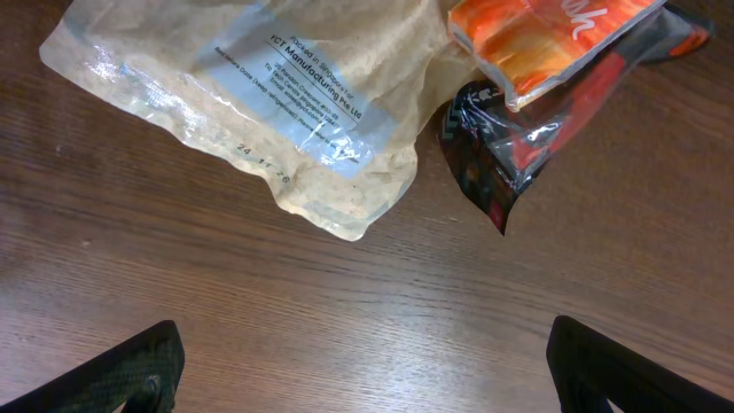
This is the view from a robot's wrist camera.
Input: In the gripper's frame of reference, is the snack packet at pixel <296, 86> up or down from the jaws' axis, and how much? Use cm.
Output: up: 5
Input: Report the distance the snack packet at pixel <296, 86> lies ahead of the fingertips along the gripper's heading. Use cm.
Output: 7
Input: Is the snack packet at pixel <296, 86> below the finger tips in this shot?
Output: no
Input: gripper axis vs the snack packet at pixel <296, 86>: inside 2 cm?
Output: no
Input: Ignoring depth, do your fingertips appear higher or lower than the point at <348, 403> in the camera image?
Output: higher
